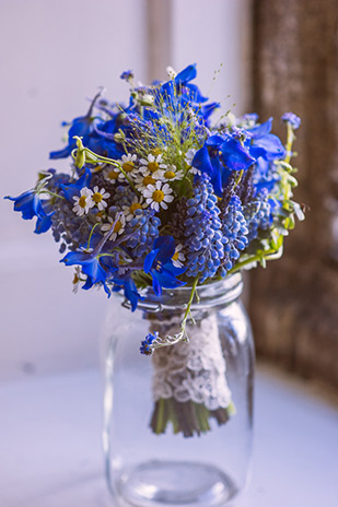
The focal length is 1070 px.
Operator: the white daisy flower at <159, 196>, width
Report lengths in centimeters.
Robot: about 1.7 centimeters
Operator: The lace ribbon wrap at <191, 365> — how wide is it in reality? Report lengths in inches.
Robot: about 1.9 inches
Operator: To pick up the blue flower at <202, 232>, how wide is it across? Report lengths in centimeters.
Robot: about 2.2 centimeters
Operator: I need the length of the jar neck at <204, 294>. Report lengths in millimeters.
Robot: about 78 millimeters
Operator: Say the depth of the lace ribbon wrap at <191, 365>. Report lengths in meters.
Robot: about 0.710 meters
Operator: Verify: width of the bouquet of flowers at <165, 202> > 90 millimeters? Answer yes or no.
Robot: yes
